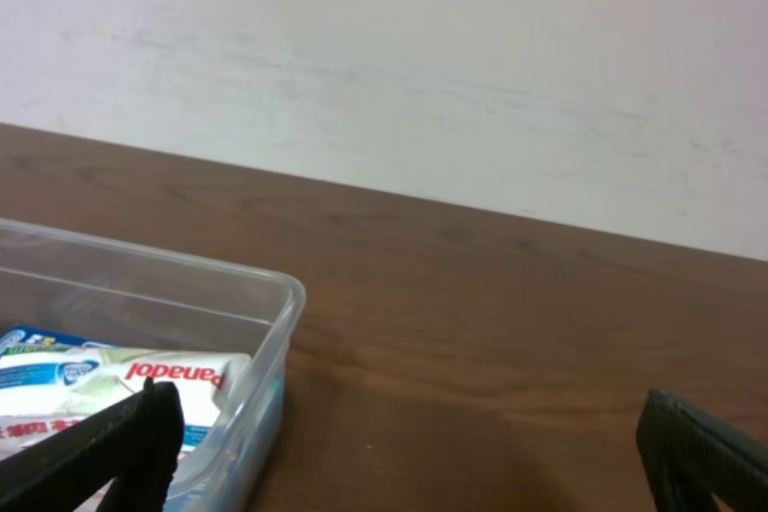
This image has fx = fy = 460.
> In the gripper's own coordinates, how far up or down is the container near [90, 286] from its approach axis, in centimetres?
down: 6.2 cm
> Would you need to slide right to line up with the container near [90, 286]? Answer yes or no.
no
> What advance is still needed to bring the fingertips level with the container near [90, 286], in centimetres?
17.0 cm
